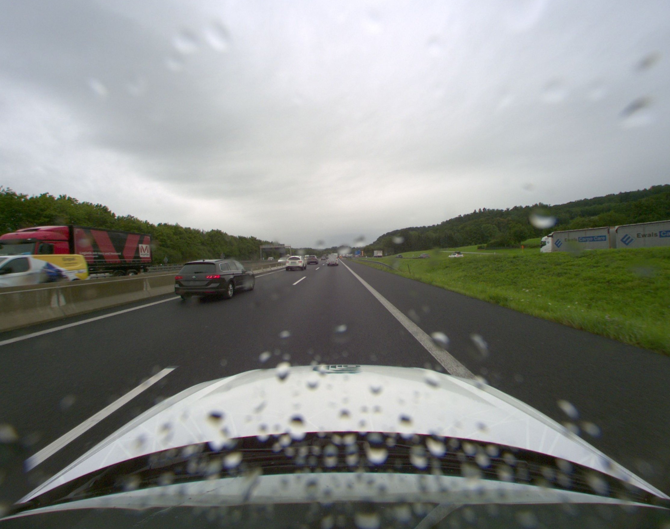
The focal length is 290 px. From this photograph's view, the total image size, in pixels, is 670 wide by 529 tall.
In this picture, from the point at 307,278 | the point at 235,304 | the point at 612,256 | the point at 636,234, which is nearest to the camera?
the point at 235,304

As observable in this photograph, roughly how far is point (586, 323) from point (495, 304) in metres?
2.79

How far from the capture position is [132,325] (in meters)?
6.68

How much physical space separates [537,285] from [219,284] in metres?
13.0

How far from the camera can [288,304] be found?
935 cm

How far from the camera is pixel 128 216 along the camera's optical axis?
217ft

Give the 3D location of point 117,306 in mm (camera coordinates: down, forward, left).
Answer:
(1313, 9269, 6942)

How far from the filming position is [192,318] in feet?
24.4

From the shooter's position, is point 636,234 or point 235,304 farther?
point 636,234

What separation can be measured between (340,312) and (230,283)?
5.08 meters

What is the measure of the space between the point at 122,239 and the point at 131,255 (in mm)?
1467

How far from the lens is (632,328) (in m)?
5.31

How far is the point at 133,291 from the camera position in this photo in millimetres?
10473

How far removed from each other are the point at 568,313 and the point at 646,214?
3378 inches

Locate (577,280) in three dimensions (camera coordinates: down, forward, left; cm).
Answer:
(63, 1156, -950)

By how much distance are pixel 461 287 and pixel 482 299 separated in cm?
270

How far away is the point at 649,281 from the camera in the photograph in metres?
9.59

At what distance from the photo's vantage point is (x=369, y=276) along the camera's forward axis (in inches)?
817

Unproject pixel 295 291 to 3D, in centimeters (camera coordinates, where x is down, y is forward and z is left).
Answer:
(114, 1286, 175)

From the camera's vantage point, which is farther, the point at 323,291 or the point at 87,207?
the point at 87,207

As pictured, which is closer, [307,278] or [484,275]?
[484,275]

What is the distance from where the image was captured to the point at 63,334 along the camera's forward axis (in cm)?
599

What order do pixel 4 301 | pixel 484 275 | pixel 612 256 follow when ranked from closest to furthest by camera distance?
pixel 4 301, pixel 612 256, pixel 484 275
